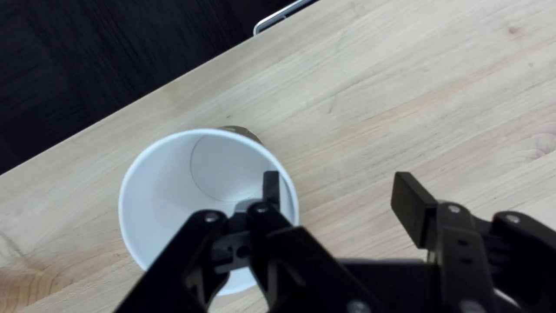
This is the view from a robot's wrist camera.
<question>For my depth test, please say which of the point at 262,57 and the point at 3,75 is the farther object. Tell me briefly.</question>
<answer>Farther: the point at 3,75</answer>
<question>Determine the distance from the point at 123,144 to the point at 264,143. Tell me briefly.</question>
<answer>I get 11.4 cm.</answer>
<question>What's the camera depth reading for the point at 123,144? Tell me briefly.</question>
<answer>Around 25.7 cm.</answer>
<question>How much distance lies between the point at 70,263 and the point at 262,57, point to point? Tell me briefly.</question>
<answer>Estimated: 24.6 cm.</answer>
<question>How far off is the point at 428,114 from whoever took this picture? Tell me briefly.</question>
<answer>25.8 cm, roughly.</answer>
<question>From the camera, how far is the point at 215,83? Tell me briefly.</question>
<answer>The depth is 24.7 cm.</answer>
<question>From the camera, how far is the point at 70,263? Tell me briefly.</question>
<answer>The point at 70,263 sits about 28.4 cm away.</answer>
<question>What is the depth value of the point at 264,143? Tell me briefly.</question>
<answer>About 26.0 cm from the camera.</answer>
